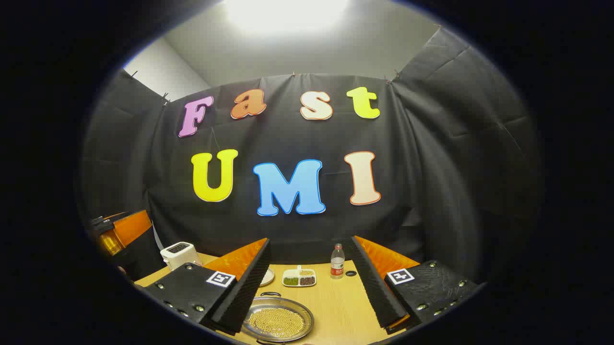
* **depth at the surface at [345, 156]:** 74.9 cm
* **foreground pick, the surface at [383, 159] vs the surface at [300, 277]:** The surface at [300, 277]
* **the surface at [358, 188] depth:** 74.2 cm
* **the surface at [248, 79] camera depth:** 75.2 cm
